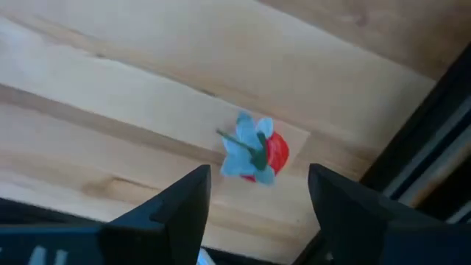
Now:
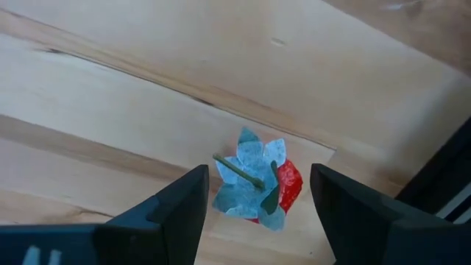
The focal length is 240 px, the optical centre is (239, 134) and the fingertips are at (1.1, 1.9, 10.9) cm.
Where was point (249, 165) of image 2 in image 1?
[245, 138]
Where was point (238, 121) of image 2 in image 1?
[234, 107]
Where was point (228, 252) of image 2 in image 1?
[231, 217]
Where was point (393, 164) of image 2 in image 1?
[360, 144]
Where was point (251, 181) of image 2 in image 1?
[247, 148]
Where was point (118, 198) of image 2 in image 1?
[141, 168]
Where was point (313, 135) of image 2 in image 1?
[293, 120]
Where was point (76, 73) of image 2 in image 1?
[116, 72]
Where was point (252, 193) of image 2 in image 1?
[248, 158]
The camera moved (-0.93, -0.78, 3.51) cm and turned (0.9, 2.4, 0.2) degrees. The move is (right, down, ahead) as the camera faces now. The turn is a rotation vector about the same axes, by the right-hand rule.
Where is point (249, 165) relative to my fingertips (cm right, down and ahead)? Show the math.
Same point in image 1: (245, 138)
Lens distortion: small
Without the rotation = (245, 138) rotated by (-0.9, -2.4, -0.2) degrees = (235, 142)
Parallax in y = 142 − 165 = -23 px
Pixels from centre = 142 − 134 = 8 px
Depth = (focal length × move down − pixels from centre × move ahead) ÷ parallax = (240 × (-0.78) − 8 × 3.51) ÷ (-23) = (-187.2 − 28.08) ÷ (-23) = -215.28 ÷ (-23) = 9.4 cm
Right of the camera = (x − centre x) × depth ÷ focal length = (249 − 239) × 9.4 ÷ 240 = 0.4 cm
Down from the camera = (y − centre y) × depth ÷ focal length = (165 − 134) × 9.4 ÷ 240 = 1.2 cm
Offset = (right, down, depth) − fingertips = (0.4, 1.2, 9.4) − (1.1, 1.9, 10.9) = (-0.7, -0.7, -1.5) cm
Between the fingers? maybe
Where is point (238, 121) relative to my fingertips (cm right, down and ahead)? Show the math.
Same point in image 1: (234, 107)
Lens distortion: small
Without the rotation = (234, 107) rotated by (-0.9, -2.4, -0.2) degrees = (224, 111)
Parallax in x = 224 − 238 = -14 px
Pixels from centre = 224 − 239 = -15 px
Depth = (focal length × move right − pixels from centre × move ahead) ÷ parallax = (240 × (-0.93) − (-15) × 3.51) ÷ (-14) = (-223.2 − (-52.65)) ÷ (-14) = -170.55 ÷ (-14) = 12.2 cm
Right of the camera = (x − centre x) × depth ÷ focal length = (238 − 239) × 12.2 ÷ 240 = -0.1 cm
Down from the camera = (y − centre y) × depth ÷ focal length = (121 − 134) × 12.2 ÷ 240 = -0.7 cm
Offset = (right, down, depth) − fingertips = (-0.1, -0.7, 12.2) − (1.1, 1.9, 10.9) = (-1.2, -2.6, 1.3) cm
Between the fingers? no
